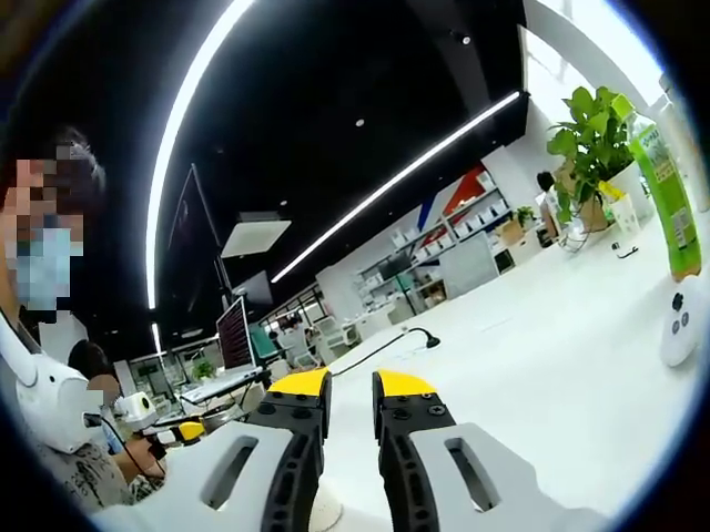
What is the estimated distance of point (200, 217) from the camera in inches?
26.30

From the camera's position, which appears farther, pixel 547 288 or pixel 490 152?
pixel 490 152

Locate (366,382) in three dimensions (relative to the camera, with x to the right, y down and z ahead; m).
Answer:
(0.032, 0.277, 0.501)

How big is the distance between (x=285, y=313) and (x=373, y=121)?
441.0 centimetres

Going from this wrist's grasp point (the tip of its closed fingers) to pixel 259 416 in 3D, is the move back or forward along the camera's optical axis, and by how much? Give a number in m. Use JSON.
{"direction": "back", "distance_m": 0.064}

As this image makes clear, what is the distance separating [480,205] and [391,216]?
2.137 metres

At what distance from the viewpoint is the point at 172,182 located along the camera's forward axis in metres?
1.941

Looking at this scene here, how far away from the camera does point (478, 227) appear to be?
4299mm

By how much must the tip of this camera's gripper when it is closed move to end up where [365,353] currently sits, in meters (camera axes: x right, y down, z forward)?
(0.037, 0.286, 0.738)

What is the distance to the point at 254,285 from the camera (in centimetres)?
208.2

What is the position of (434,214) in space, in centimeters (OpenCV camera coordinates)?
(184.2, -116.0, 499.7)

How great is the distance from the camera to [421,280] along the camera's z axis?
17.491 ft

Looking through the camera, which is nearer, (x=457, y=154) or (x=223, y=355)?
(x=223, y=355)

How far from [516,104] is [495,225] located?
2565mm

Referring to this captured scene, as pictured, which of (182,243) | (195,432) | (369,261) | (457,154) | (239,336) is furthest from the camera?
(369,261)

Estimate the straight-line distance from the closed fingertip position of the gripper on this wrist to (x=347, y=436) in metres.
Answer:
0.244

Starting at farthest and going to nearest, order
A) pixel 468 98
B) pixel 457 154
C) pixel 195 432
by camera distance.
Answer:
pixel 457 154
pixel 468 98
pixel 195 432

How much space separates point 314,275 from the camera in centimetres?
597.8

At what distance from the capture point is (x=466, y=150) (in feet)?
12.920

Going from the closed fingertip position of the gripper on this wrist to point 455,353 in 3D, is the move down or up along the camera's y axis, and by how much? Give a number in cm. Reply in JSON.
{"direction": "down", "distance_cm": 11.8}

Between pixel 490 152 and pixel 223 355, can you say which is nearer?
pixel 223 355

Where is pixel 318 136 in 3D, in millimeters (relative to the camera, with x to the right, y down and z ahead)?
(-413, -1560, 2506)

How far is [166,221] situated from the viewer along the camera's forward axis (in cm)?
237.3

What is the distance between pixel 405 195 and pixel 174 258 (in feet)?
15.437

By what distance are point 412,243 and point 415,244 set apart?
99 millimetres

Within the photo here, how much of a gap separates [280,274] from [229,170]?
9.422 ft

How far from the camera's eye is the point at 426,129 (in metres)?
3.089
